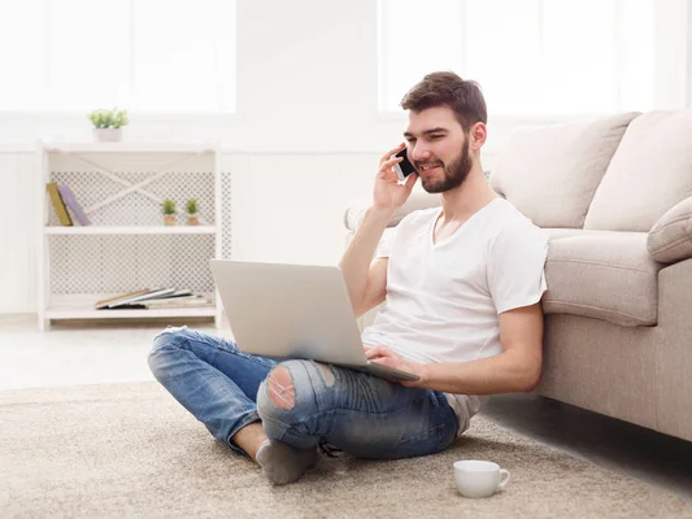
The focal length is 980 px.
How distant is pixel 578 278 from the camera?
6.53 ft

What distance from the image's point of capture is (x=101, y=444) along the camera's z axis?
2287 millimetres

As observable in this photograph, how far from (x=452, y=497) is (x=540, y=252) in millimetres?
540

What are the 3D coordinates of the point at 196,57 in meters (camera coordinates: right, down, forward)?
(-0.77, -1.04, 5.05)

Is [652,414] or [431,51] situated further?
[431,51]

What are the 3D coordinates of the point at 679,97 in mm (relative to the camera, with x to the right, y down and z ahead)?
(1762, -853, 5158)

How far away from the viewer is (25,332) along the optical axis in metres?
4.49

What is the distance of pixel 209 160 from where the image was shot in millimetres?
4953

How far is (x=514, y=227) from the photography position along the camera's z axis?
1974 millimetres

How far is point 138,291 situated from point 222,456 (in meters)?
2.80

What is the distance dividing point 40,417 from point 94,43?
2.83 metres

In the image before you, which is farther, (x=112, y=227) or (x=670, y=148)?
(x=112, y=227)

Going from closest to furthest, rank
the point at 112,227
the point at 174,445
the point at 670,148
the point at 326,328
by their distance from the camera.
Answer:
the point at 326,328 < the point at 174,445 < the point at 670,148 < the point at 112,227

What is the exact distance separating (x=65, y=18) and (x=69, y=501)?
3642mm

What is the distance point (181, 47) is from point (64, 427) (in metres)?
2.96

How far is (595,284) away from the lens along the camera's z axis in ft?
6.42

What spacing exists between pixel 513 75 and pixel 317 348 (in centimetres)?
375

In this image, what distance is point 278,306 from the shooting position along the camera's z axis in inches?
74.2

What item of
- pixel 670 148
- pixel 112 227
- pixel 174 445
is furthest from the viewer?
pixel 112 227

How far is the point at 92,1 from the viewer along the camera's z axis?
493 cm

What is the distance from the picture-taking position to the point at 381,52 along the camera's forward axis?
5147 mm

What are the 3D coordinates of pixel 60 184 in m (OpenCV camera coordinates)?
(-1.37, -0.36, 4.71)

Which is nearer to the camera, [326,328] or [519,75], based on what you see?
[326,328]
